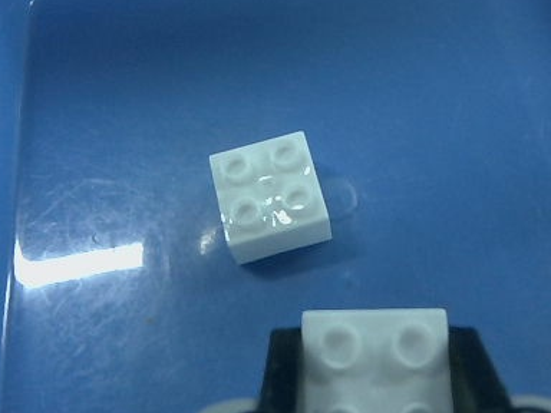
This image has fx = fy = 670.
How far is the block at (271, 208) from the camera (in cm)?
21.1
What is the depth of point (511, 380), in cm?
19.6
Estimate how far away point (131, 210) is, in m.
0.228
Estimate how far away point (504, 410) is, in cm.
11.8
